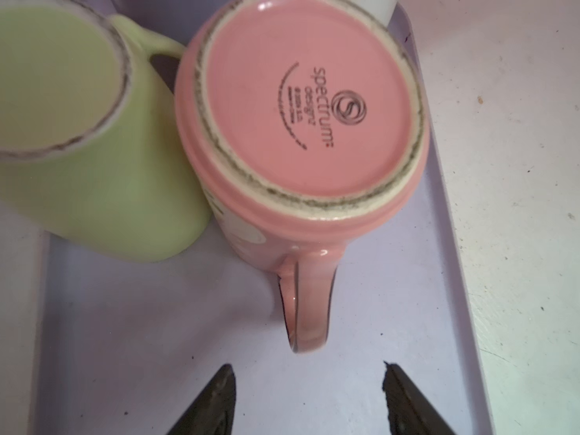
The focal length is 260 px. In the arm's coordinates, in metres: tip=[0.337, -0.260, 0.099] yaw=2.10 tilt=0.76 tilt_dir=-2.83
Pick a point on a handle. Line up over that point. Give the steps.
Handle: at (308, 269)
Spot straight below the gripper: (282, 351)
Error right in the image ≈ -0.002 m
Error up in the image ≈ 0.037 m
Image right, in the arm's axes = (cos(yaw), sin(yaw)) = (cos(2.10), sin(2.10)) = (-0.505, 0.863)
Image up, in the arm's axes = (-sin(yaw), cos(yaw)) = (-0.863, -0.505)
Move = error right × image right + error up × image up = -0.002 × (-0.505, 0.863) + 0.037 × (-0.863, -0.505) = (-0.031, -0.020) m
Target = tip + move = (0.337, -0.260) + (-0.031, -0.020) = (0.306, -0.280) m
Length of the move = √((-0.031)² + (-0.020)²) = 0.037 m
Lined up before moving (within 0.02 m)? 0.037 ≥ 0.02, so no
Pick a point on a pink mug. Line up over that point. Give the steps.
Pink mug: at (303, 113)
Spot straight below the gripper: (282, 351)
Error right in the image ≈ -0.008 m (as if seen from straight overhead; perspective puts the point's pixel right of the landing spot)
Error up in the image ≈ 0.080 m
Image right, in the arm's axes = (cos(yaw), sin(yaw)) = (cos(2.10), sin(2.10)) = (-0.505, 0.863)
Image up, in the arm's axes = (-sin(yaw), cos(yaw)) = (-0.863, -0.505)
Move = error right × image right + error up × image up = -0.008 × (-0.505, 0.863) + 0.080 × (-0.863, -0.505) = (-0.065, -0.047) m
Target = tip + move = (0.337, -0.260) + (-0.065, -0.047) = (0.272, -0.307) m
Length of the move = √((-0.065)² + (-0.047)²) = 0.080 m
Lined up before moving (within 0.02 m)? 0.080 ≥ 0.02, so no
